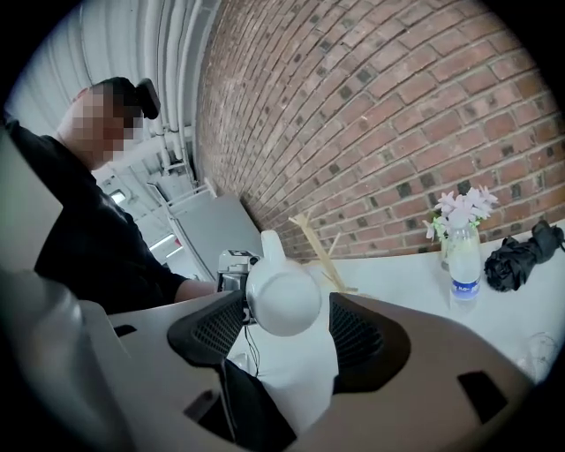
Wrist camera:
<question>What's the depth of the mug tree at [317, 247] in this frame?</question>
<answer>295 mm.</answer>
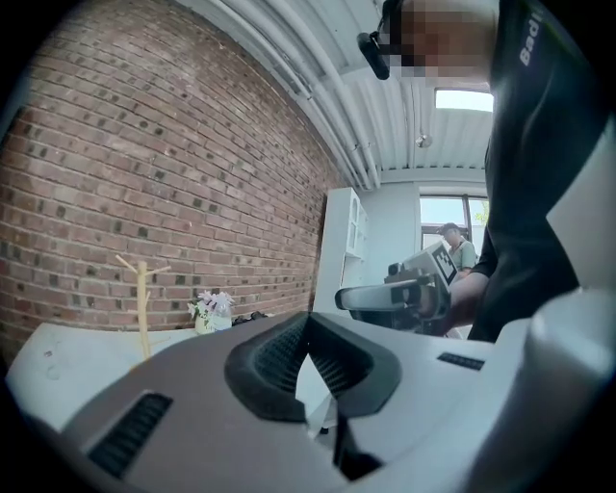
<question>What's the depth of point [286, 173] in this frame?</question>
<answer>1044 mm.</answer>
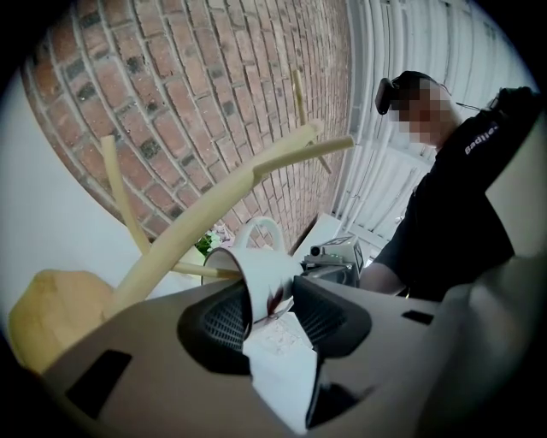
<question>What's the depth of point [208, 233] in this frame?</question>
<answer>346 mm.</answer>
